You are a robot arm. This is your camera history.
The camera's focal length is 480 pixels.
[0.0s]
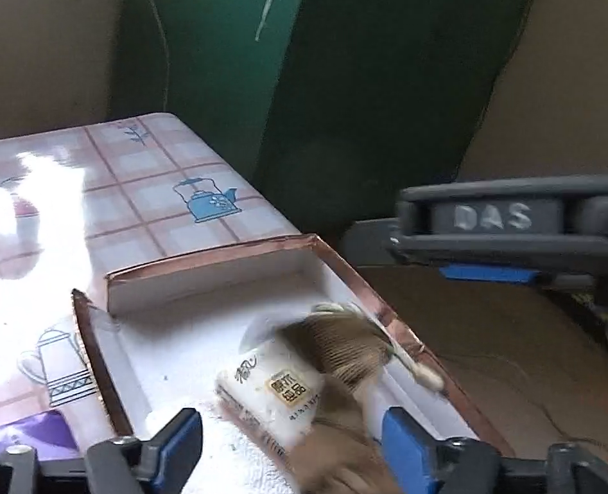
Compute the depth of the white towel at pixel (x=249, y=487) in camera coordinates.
18.0cm
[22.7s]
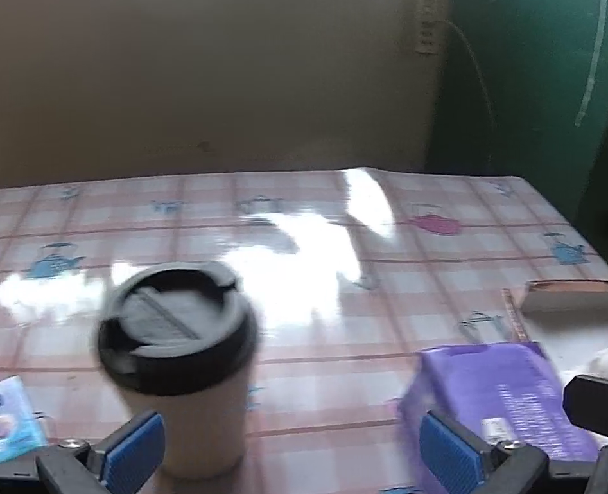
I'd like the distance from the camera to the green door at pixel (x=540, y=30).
77.6cm
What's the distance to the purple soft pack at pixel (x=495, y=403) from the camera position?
23.5cm
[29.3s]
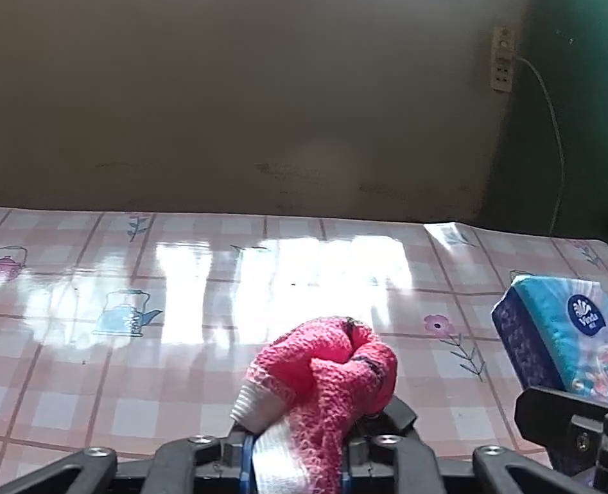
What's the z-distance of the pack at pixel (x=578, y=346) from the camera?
13.2cm
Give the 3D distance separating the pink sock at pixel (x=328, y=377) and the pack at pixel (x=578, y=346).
8.4cm
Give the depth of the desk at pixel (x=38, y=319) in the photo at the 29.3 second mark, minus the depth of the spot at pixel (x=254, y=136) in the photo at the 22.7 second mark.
-76.0cm
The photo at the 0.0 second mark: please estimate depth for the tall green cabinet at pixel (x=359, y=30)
69.0cm
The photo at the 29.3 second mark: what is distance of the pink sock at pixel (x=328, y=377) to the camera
11.0cm
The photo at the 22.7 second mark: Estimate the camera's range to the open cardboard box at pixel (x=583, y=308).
41.0cm
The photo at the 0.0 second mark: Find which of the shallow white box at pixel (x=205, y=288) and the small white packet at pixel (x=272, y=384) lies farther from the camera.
The shallow white box
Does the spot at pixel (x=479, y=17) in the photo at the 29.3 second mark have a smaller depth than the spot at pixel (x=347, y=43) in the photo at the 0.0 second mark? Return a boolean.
False
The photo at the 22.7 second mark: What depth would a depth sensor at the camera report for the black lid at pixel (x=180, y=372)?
19.2cm
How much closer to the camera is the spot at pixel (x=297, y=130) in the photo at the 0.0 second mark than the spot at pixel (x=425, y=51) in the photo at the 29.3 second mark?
23.5cm
